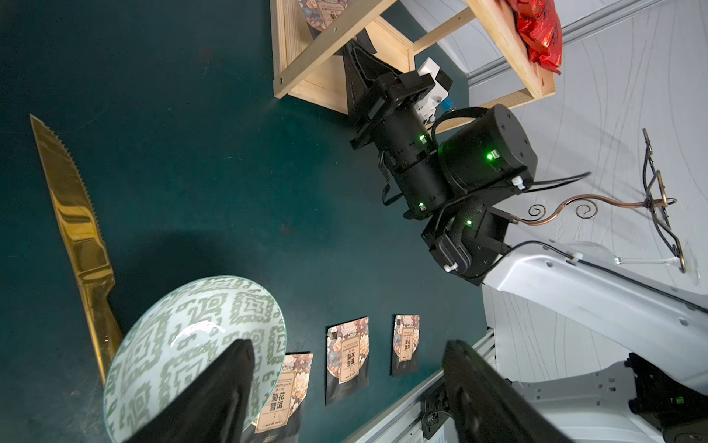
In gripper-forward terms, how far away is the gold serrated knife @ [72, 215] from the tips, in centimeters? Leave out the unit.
9.5
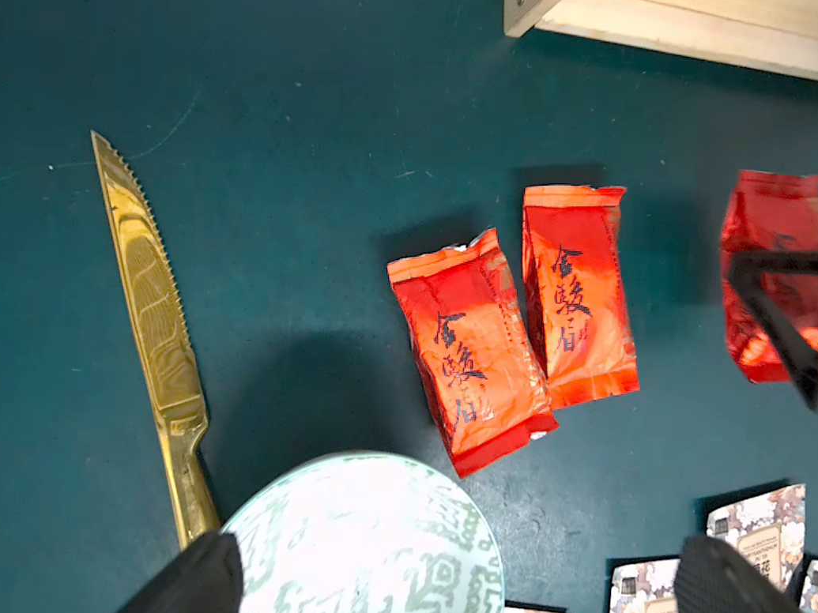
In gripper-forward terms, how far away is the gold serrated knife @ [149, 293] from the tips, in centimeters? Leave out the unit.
12.7
